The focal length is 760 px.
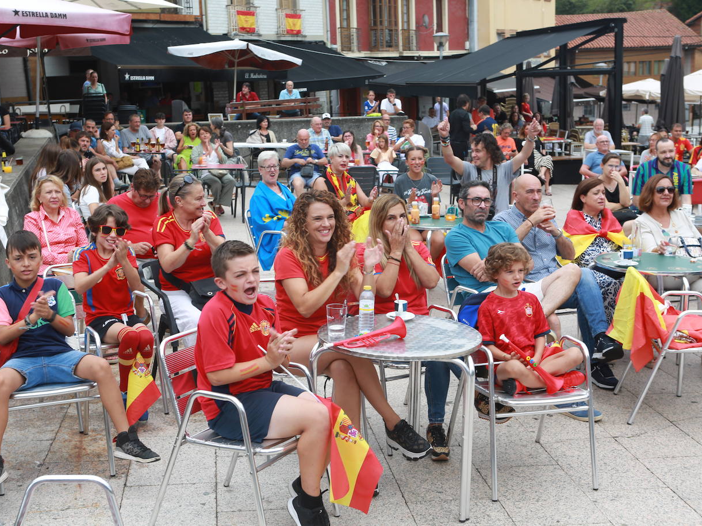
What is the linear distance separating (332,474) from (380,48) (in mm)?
29330

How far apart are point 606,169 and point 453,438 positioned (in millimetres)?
4097

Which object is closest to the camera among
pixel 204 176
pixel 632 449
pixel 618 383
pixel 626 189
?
pixel 632 449

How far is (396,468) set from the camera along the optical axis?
3.94m

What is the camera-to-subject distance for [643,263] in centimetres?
518

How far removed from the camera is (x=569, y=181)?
1542 centimetres

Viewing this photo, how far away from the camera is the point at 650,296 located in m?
4.51

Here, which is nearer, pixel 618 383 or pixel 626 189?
pixel 618 383

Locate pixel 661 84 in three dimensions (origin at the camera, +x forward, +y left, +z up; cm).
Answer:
(1644, -663, 383)

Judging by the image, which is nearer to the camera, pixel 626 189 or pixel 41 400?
pixel 41 400

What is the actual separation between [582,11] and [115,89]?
5831cm

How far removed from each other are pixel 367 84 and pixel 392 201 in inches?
683

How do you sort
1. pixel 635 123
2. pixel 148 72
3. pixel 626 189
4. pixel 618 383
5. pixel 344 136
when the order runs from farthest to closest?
pixel 635 123 → pixel 148 72 → pixel 344 136 → pixel 626 189 → pixel 618 383

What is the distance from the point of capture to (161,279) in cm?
489

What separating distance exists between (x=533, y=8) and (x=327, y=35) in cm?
1345

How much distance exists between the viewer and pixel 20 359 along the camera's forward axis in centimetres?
376

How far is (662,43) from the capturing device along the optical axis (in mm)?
50069

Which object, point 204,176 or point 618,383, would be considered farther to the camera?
point 204,176

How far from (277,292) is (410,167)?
3587 mm

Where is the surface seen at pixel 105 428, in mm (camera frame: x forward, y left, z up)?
(3833, 1236, -832)

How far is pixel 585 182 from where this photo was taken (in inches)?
231

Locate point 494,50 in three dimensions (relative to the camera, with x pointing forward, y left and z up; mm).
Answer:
(17688, -3301, 4914)

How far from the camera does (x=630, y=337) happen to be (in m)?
4.58
